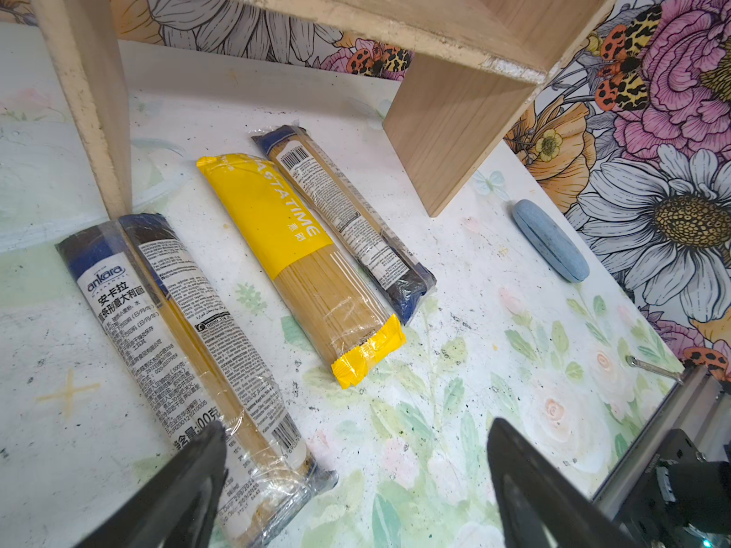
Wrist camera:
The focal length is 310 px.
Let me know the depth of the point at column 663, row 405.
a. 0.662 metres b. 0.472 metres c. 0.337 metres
b.
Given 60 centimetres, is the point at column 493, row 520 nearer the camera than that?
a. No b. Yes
b.
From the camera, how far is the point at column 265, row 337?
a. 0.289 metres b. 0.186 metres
a.
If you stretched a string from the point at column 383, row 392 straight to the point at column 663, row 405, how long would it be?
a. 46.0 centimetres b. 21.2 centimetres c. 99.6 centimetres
a.
